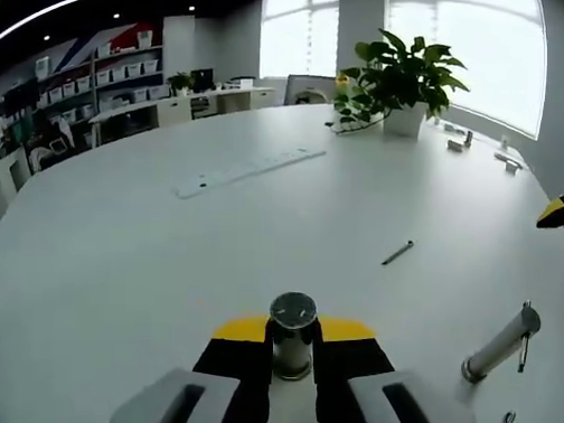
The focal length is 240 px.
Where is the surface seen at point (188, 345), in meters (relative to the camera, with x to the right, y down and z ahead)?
(-0.065, 0.091, 0.135)

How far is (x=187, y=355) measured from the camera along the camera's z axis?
0.128 m

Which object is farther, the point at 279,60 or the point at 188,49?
the point at 188,49

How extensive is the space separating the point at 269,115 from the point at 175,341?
0.853 metres

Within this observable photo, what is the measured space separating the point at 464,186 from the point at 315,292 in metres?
0.410

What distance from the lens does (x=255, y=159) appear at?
0.432 meters

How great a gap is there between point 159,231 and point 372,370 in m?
0.249

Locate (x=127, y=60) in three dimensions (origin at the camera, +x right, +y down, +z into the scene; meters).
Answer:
(-3.082, -2.967, 3.216)

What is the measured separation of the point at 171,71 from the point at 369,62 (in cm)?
479.8

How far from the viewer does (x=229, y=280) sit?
0.619 ft

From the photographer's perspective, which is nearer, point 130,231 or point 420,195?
point 130,231

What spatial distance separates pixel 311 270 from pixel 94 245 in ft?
0.811

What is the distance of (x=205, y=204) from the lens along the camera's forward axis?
0.292 meters

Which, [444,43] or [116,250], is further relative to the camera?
[444,43]

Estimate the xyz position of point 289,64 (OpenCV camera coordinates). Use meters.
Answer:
(0.098, -2.277, 3.162)

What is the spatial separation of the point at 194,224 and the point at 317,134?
0.455 meters

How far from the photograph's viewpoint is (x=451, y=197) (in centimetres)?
32.6

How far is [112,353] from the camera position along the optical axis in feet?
0.381

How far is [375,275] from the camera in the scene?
19.2cm

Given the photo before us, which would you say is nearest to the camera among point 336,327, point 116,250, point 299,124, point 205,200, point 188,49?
point 336,327

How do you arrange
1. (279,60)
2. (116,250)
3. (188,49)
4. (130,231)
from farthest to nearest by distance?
1. (188,49)
2. (279,60)
3. (130,231)
4. (116,250)

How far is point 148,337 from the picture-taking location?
0.135m

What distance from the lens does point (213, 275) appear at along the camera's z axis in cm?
19.2
